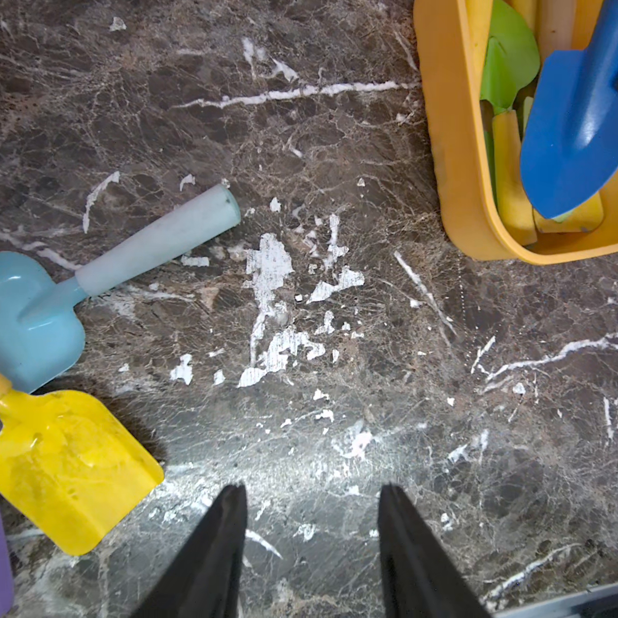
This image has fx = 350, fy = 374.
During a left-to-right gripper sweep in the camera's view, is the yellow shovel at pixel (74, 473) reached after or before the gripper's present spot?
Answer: before
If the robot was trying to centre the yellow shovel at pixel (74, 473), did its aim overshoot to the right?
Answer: yes
